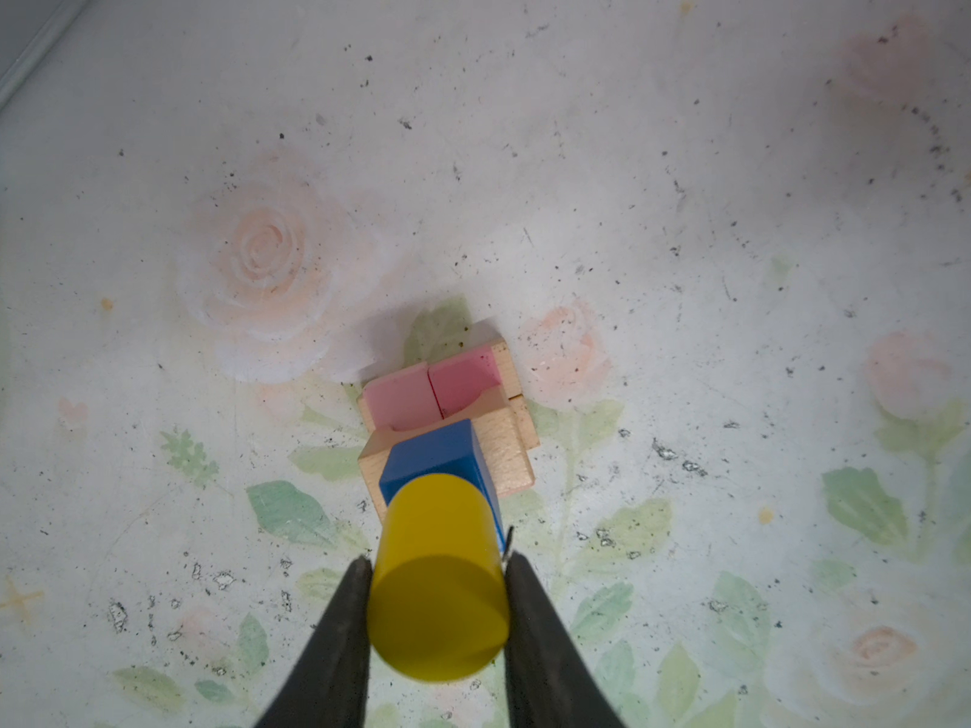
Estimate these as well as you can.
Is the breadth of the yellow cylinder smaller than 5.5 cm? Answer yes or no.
yes
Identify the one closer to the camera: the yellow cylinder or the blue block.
the yellow cylinder
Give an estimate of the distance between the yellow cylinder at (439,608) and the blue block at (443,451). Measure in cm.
4.8 cm
